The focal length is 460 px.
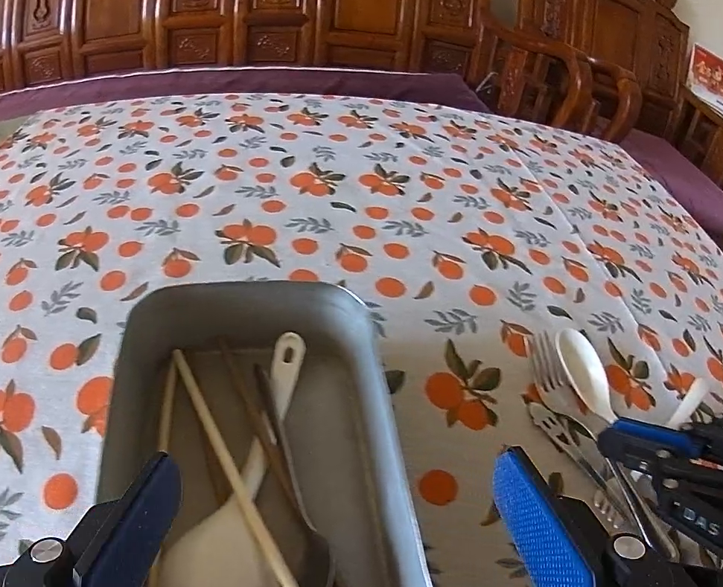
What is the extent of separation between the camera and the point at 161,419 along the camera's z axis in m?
0.219

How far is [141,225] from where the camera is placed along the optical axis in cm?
34.9

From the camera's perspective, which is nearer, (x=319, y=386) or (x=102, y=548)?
(x=102, y=548)

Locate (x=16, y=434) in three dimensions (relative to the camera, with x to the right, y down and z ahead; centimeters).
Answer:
(-19.7, 7.6, 19.7)

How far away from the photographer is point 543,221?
441mm

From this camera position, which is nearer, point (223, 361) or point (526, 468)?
point (526, 468)

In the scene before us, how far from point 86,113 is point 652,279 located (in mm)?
743

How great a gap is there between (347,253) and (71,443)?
0.775 feet

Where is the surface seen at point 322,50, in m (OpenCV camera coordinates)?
(-0.098, -0.675, 1.136)

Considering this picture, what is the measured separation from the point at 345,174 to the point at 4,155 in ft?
1.460

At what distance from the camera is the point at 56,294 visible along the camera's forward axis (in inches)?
11.04

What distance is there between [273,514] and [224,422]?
5.8 cm

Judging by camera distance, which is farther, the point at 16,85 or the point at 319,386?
the point at 16,85

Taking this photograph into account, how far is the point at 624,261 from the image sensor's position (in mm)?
416

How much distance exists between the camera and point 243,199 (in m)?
0.391

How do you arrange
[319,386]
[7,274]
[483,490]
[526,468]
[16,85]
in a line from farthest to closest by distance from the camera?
[16,85]
[7,274]
[319,386]
[483,490]
[526,468]

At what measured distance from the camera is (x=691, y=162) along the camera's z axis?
122.7cm

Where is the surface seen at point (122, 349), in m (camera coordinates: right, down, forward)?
(-0.111, 0.024, 0.191)

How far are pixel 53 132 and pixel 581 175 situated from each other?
71.4 cm

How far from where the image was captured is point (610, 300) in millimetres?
362

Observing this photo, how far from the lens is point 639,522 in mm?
207

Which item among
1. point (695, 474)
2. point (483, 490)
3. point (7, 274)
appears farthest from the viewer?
point (7, 274)

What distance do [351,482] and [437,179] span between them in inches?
13.45
